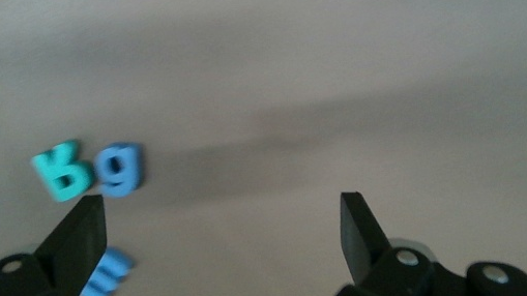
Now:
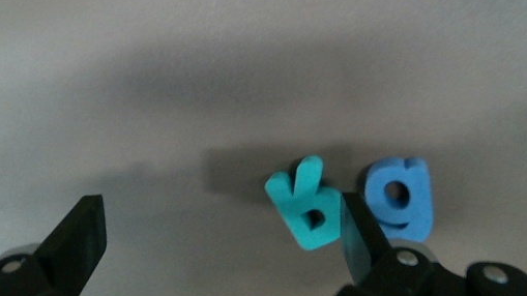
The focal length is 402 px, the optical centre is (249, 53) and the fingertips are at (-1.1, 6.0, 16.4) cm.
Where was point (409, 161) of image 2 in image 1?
[125, 144]
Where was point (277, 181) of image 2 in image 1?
[42, 156]
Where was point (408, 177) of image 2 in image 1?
[122, 154]
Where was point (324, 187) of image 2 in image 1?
[76, 160]
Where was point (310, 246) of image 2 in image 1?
[61, 199]
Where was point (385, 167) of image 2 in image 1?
[110, 147]
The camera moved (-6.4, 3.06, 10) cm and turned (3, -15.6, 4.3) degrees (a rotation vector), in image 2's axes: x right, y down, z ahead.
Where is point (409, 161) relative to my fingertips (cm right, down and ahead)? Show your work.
In image 1: (125, 144)
Lens distortion: small
With the camera's turn undone = (125, 144) rotated by (-3, 15.6, -4.3) degrees = (245, 167)
Shift in x = 245 - 409 = -164 px
Pixels from centre = 245 - 249 = -4 px
Depth = (focal length · move right - pixels from centre · move ahead) / shift = (402 · (-6.4) - (-4) · 10) / (-164) = (-2572.8 - (-40)) / (-164) = -2532.8 / (-164) = 15.4 cm
Right of the camera = (x - centre x) · depth / focal length = (409 - 249) · 15.4 / 402 = 6.1 cm
Down from the camera = (y - centre y) · depth / focal length = (161 - 53) · 15.4 / 402 = 4.1 cm
Offset = (right, down, depth) - fingertips = (6.1, 4.1, 15.4) - (-1.1, 6.0, 16.4) = (7.2, -1.9, -1.0) cm
Is that point where the fingertips would close? no
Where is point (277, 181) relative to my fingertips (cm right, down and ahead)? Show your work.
In image 1: (42, 156)
Lens distortion: small
With the camera's turn undone = (42, 156) rotated by (-3, 15.6, -4.3) degrees = (172, 179)
Shift in x = 172 - 277 = -105 px
Pixels from centre = 172 - 249 = -77 px
Depth = (focal length · move right - pixels from centre · move ahead) / shift = (402 · (-6.4) - (-77) · 10) / (-105) = (-2572.8 - (-770)) / (-105) = -1802.8 / (-105) = 17.2 cm
Right of the camera = (x - centre x) · depth / focal length = (277 - 249) · 17.2 / 402 = 1.2 cm
Down from the camera = (y - centre y) · depth / focal length = (181 - 53) · 17.2 / 402 = 5.5 cm
Offset = (right, down, depth) - fingertips = (1.2, 5.5, 17.2) - (-1.1, 6.0, 16.4) = (2.3, -0.5, 0.8) cm
Is that point where the fingertips would close? maybe
